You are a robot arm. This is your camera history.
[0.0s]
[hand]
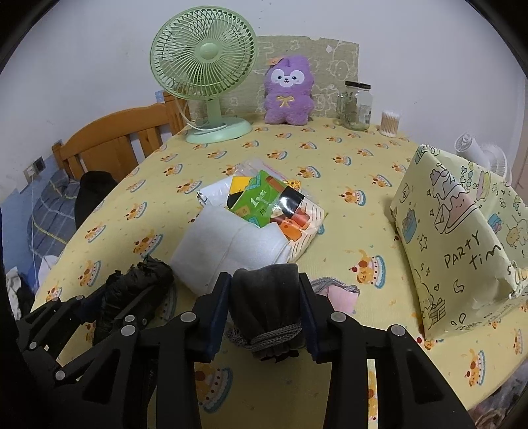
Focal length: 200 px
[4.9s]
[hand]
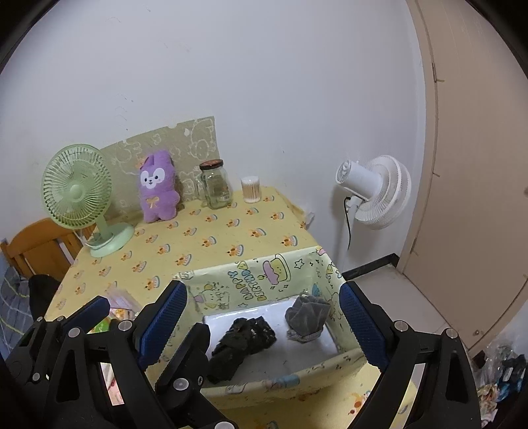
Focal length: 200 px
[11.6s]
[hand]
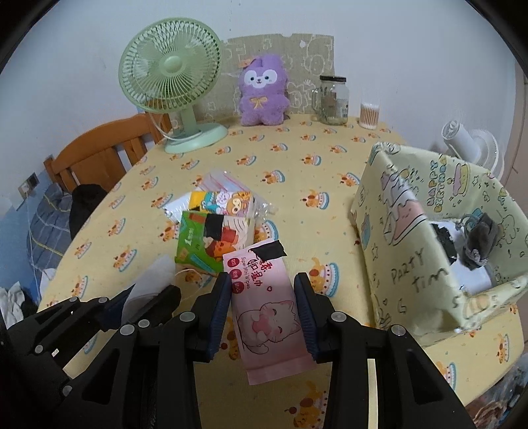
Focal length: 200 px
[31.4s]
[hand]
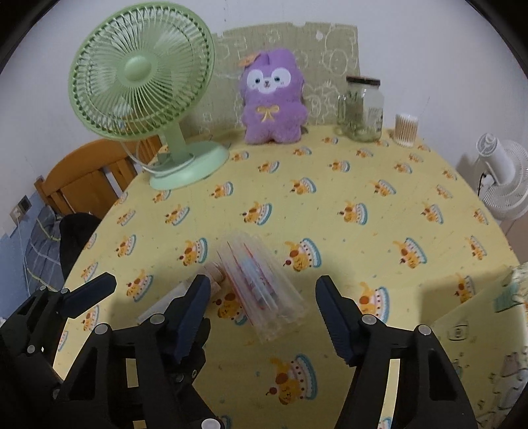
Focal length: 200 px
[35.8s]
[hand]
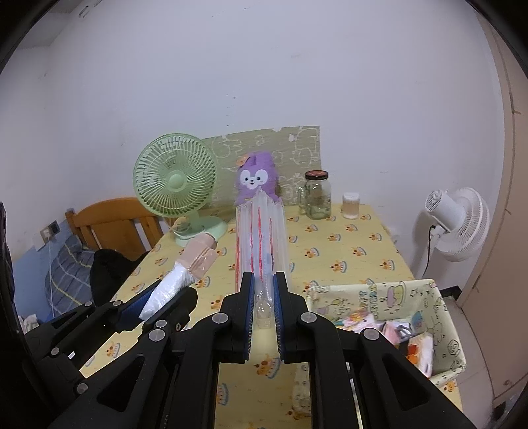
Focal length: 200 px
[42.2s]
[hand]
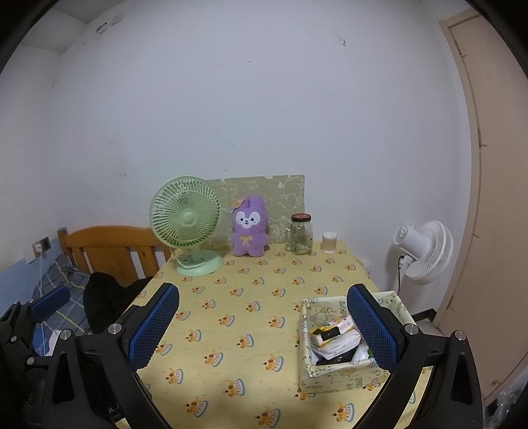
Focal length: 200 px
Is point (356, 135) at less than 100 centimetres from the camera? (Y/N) Y
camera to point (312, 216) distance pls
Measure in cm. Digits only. 82.4
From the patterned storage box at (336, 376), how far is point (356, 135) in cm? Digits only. 81.7
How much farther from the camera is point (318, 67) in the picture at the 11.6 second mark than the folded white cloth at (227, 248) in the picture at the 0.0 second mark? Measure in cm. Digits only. 31.1
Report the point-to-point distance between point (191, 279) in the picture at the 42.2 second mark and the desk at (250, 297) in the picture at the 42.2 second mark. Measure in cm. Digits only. 22.6
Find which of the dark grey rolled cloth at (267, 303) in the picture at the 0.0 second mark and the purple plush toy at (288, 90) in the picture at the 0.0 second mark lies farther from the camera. purple plush toy
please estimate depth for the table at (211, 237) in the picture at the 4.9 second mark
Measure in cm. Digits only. 48.5
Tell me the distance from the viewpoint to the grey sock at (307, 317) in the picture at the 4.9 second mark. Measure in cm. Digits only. 20.7
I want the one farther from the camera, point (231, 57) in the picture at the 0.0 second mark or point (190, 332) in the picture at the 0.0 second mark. point (231, 57) in the picture at the 0.0 second mark
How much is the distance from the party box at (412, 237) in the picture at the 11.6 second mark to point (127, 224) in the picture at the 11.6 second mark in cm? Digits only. 34.5
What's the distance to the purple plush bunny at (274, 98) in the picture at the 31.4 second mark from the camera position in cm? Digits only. 33.6
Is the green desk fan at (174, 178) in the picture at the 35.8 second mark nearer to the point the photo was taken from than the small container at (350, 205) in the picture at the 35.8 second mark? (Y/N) Y
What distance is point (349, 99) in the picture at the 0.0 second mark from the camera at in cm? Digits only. 43.1
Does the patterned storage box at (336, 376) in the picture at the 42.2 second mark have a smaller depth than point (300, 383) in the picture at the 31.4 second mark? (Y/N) N
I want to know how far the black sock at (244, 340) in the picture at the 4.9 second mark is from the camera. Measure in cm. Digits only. 20.6
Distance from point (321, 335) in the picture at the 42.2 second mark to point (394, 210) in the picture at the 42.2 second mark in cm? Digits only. 76.8
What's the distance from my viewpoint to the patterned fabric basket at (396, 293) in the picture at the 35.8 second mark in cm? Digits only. 23.0
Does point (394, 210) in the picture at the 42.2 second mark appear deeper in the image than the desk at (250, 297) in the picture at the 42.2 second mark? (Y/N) Y
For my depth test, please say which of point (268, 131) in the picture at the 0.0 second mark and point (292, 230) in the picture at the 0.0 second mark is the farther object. point (268, 131) in the picture at the 0.0 second mark
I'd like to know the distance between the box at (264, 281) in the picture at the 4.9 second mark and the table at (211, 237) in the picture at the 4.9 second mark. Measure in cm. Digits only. 26.0
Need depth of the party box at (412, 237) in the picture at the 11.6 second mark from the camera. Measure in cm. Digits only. 9.0
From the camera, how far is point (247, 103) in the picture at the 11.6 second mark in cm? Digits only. 47.5
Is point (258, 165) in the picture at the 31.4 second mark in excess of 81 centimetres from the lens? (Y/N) N
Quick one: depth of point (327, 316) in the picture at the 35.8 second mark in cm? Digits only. 26.6
